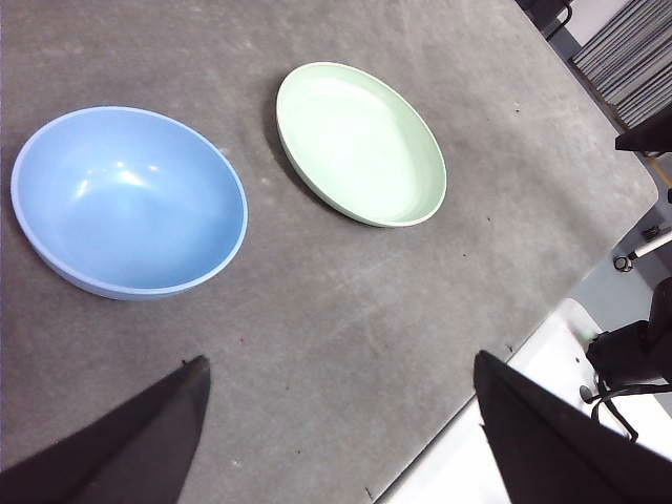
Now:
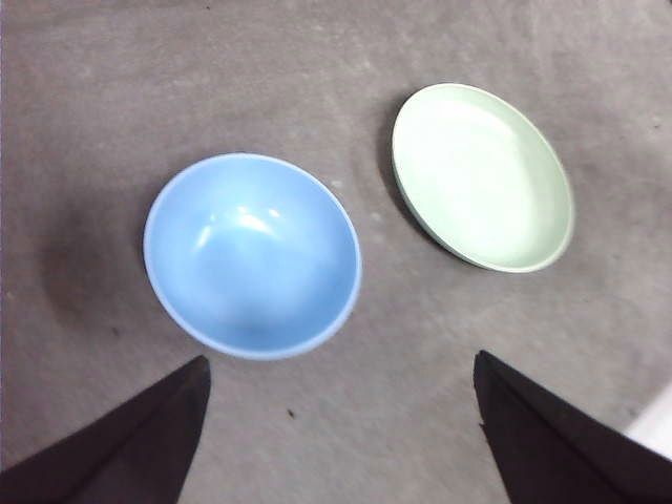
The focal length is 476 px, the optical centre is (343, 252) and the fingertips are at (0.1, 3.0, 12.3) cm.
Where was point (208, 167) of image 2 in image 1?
[81, 118]
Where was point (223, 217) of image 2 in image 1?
[102, 173]
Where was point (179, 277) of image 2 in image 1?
[53, 227]
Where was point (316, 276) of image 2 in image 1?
[202, 228]
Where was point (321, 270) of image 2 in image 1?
[207, 222]
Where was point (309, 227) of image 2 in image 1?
[194, 182]
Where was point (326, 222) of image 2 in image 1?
[212, 177]
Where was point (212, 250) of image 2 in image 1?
[90, 205]
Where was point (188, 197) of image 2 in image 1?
[60, 149]
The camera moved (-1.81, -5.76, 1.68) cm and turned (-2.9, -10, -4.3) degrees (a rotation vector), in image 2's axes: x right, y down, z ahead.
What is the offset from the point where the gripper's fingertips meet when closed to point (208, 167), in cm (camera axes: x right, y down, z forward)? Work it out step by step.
Match in image 1: (81, 118)
Lens distortion: small
Corrected for the turn = (81, 118) rotated by (2.9, 10, 4.3) degrees = (188, 87)
Disparity in y = 87 - 167 = -80 px
Pixels from centre = 87 - 252 = -165 px
Depth = (focal length * move down - pixels from centre * move ahead) / disparity = (476 * (-5.76) - (-165) * 1.68) / (-80) = (-2741.76 - (-277.2)) / (-80) = -2464.56 / (-80) = 30.8 cm
Right of the camera = (x - centre x) * depth / focal length = (208 - 343) * 30.8 / 476 = -8.7 cm
Down from the camera = (y - centre y) * depth / focal length = (167 - 252) * 30.8 / 476 = -5.5 cm
From the fingertips = (right, down, depth) - fingertips = (-8.7, -5.5, 30.8) - (0.1, 3.0, 12.3) = (-8.8, -8.5, 18.5) cm
Between the fingers? no
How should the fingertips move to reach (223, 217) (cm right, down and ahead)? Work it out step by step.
Match in image 1: (102, 173)
Lens distortion: small
Corrected for the turn = (102, 173) rotated by (2.9, 10, 4.3) degrees = (204, 140)
Disparity in y = 140 - 217 = -77 px
Pixels from centre = 140 - 252 = -112 px
Depth = (focal length * move down - pixels from centre * move ahead) / disparity = (476 * (-5.76) - (-112) * 1.68) / (-77) = (-2741.76 - (-188.16)) / (-77) = -2553.6 / (-77) = 33.2 cm
Right of the camera = (x - centre x) * depth / focal length = (223 - 343) * 33.2 / 476 = -8.4 cm
Down from the camera = (y - centre y) * depth / focal length = (217 - 252) * 33.2 / 476 = -2.4 cm
From the fingertips = (right, down, depth) - fingertips = (-8.4, -2.4, 33.2) - (0.1, 3.0, 12.3) = (-8.5, -5.4, 20.9) cm
Between the fingers? no
